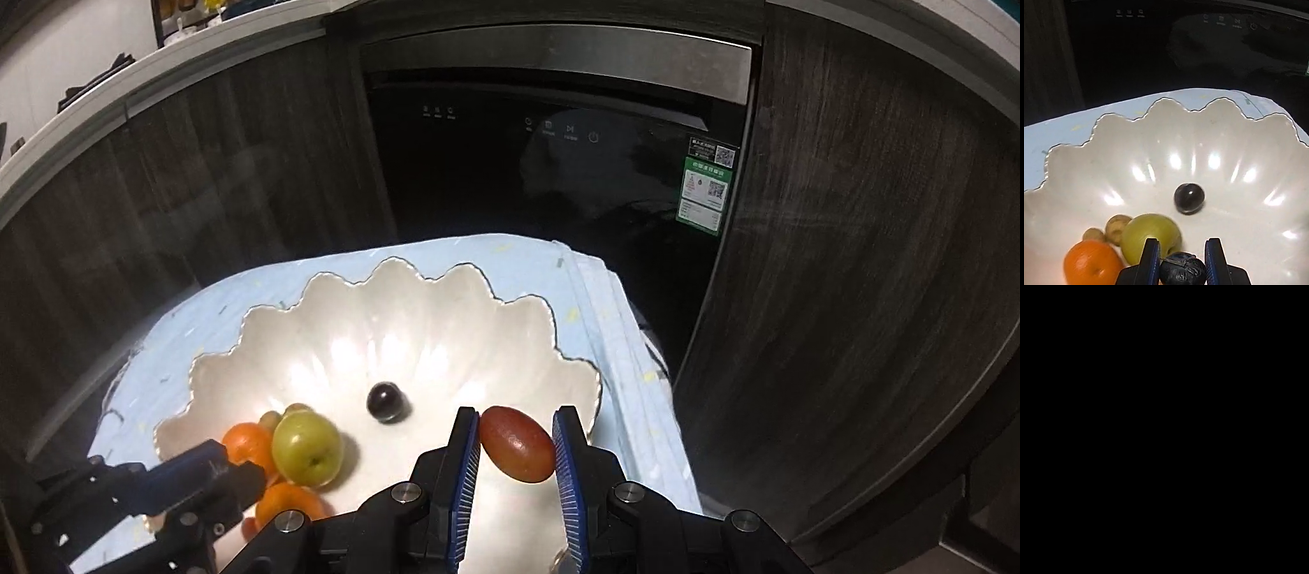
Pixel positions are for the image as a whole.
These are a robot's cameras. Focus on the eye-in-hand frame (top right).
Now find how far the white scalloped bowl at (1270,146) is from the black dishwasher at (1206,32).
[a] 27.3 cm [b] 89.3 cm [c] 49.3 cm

a

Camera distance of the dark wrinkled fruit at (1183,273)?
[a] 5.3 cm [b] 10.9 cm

b

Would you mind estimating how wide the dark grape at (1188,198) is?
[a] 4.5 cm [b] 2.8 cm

b

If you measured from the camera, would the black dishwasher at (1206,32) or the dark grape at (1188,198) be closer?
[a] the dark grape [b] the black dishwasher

a

